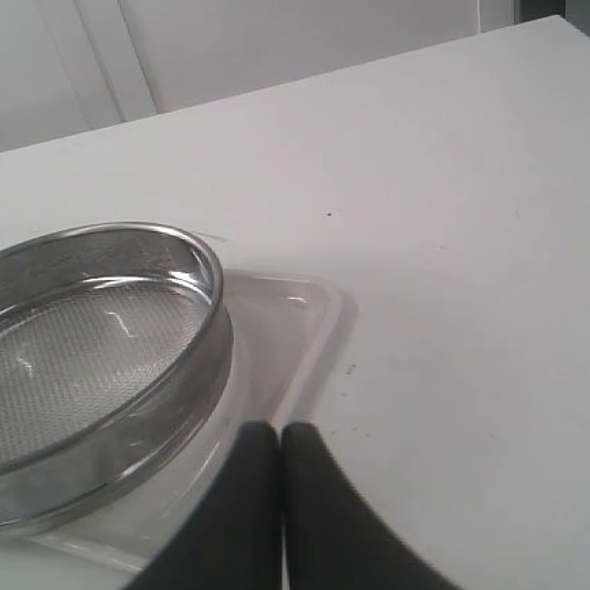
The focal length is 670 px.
Would the sieve sit on the right once the photo is rotated through 180 degrees? Yes.
Moving sideways, through which edge could the sieve leave the frame after the shorter trip: right or left? Left.
